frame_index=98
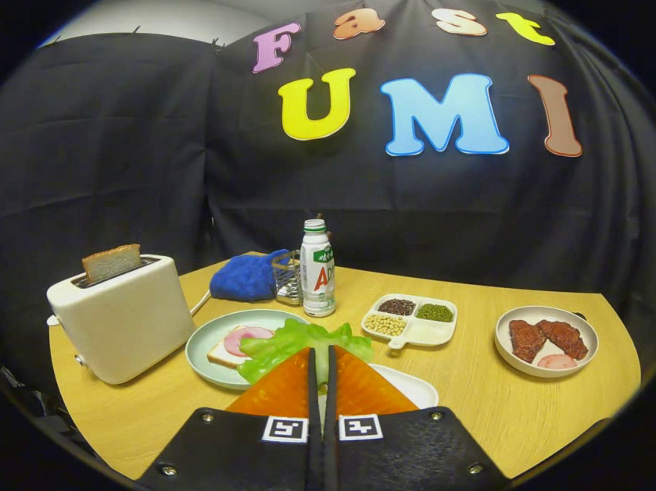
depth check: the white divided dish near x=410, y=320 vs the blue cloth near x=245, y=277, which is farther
The blue cloth.

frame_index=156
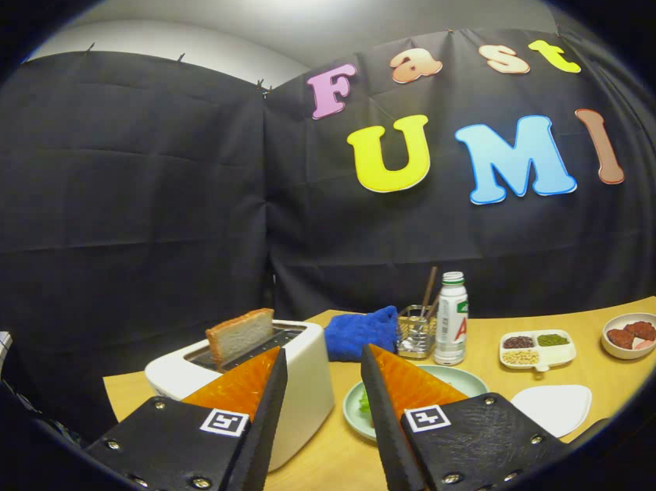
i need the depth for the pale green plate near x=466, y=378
Approximately 30.0 centimeters.

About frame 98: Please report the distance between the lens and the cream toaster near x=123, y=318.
Approximately 24.8 centimeters.

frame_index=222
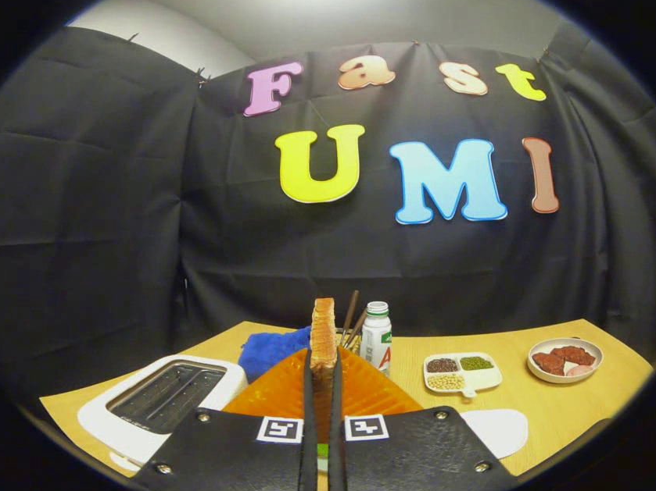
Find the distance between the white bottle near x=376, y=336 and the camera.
Approximately 40.7 centimeters.

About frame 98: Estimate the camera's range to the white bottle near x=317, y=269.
Approximately 45.2 centimeters.

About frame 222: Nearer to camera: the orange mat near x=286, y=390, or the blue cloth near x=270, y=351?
The orange mat.

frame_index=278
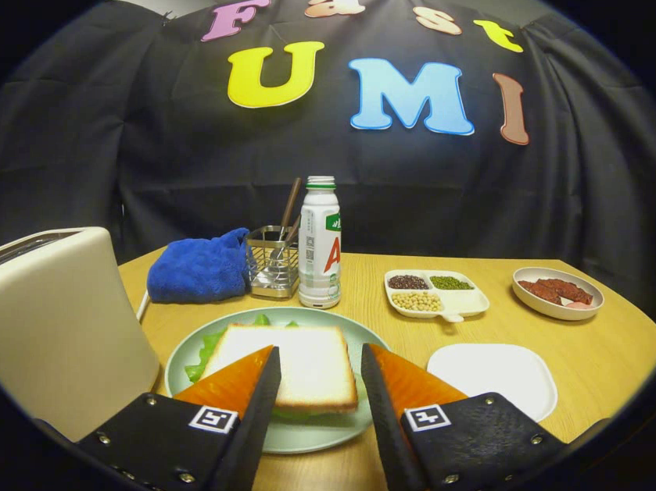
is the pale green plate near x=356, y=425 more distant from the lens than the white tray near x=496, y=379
No.

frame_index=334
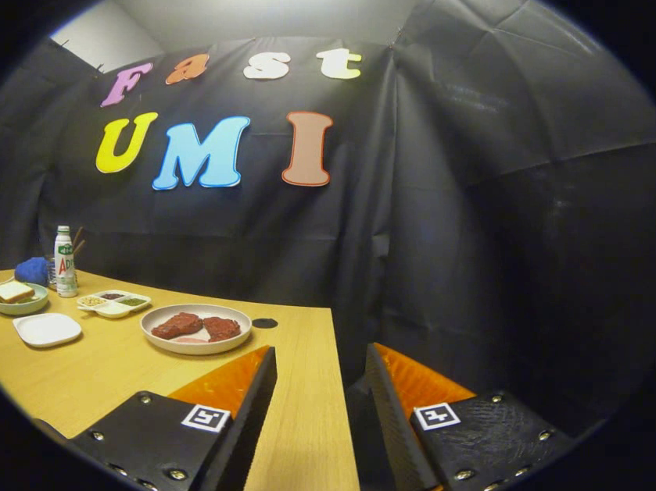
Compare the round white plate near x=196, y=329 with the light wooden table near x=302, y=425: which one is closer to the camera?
The light wooden table.

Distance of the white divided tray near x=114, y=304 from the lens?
Approximately 40.8 centimeters.

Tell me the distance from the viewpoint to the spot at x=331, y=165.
Approximately 82.0 centimeters.

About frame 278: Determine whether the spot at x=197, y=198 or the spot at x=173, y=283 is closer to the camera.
The spot at x=173, y=283.

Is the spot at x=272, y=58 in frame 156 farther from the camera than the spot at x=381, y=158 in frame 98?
Yes.

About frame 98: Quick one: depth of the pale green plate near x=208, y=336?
Approximately 36.8 centimeters.

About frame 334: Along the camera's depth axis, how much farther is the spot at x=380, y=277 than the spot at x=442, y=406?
Approximately 73.5 centimeters.

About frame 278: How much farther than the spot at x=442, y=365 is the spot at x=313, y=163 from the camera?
Approximately 46.4 centimeters.

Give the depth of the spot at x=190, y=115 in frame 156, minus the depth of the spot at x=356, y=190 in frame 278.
21.3 centimeters.

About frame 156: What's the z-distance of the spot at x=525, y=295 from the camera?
Approximately 59.7 centimeters.

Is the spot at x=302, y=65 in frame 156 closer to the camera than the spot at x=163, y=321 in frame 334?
No.

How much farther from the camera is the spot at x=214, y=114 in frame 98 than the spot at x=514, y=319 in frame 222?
35.0 centimeters.

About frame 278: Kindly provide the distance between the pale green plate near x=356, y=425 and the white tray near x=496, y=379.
Approximately 15.3 centimeters.

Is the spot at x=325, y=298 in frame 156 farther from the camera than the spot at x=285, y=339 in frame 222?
Yes.

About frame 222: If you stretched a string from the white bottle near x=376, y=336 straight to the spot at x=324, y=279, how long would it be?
Approximately 44.1 centimeters.

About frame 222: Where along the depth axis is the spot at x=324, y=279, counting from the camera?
Approximately 83.5 centimeters.

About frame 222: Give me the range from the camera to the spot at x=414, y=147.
Approximately 75.1 centimeters.

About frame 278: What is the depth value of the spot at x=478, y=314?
Approximately 32.6 centimeters.

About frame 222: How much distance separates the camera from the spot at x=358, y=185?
Approximately 80.5 centimeters.

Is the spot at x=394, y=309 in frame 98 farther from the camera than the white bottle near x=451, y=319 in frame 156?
Yes.

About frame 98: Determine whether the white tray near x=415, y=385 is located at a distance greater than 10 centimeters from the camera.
Yes.

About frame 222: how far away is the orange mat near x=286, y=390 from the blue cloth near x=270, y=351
Approximately 45.3 centimeters.

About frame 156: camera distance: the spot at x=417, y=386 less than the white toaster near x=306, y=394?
Yes.

